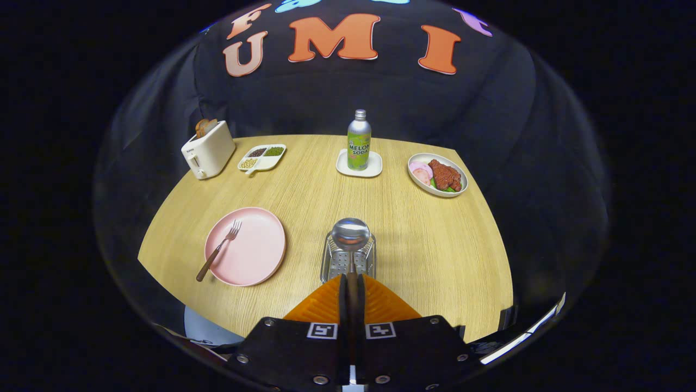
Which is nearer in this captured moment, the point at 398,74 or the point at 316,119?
the point at 398,74

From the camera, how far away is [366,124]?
1.270 ft

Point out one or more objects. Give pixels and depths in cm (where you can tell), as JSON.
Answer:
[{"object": "soda bottle", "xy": [359, 140], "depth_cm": 41.0}, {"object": "fork", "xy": [217, 250], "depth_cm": 27.6}, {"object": "white toaster", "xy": [209, 149], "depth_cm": 40.0}, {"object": "wire cutlery holder", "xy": [333, 262]}, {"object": "pink plate", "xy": [255, 250], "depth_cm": 31.2}, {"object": "spoon", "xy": [350, 234]}]

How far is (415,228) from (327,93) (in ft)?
2.065

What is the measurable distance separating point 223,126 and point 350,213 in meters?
0.582

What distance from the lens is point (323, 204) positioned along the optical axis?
410mm

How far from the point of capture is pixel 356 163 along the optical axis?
1.547ft

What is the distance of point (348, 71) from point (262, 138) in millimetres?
475

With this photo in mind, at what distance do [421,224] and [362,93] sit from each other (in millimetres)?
563

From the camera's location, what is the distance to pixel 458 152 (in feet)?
2.254

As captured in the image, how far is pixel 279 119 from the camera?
0.685 metres

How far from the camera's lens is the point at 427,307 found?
0.792 feet

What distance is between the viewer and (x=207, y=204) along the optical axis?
393mm

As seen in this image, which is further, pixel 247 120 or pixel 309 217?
pixel 247 120

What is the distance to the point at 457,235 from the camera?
0.352 metres

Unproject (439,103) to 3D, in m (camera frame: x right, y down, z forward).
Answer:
(0.337, -0.443, 0.524)

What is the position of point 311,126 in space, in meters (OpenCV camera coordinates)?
(-0.177, -0.385, 0.696)

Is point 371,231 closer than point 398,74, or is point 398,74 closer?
point 371,231
